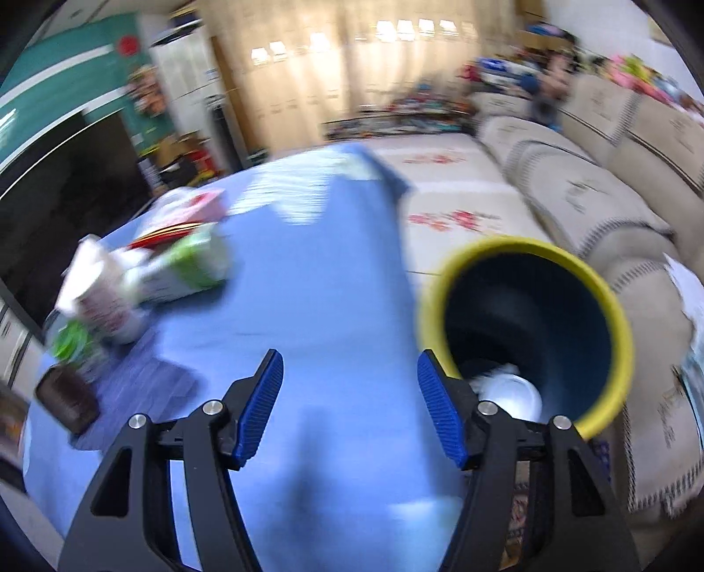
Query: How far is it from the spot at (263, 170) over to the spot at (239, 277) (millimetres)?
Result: Around 218 millimetres
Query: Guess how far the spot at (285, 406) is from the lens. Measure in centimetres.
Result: Around 15.3 centimetres
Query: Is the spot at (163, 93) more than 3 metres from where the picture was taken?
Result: No
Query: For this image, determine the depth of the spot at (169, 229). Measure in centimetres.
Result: Around 21.0 centimetres
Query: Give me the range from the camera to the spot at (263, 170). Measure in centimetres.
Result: Around 37.4 centimetres
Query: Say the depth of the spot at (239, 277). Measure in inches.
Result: Around 9.6 inches
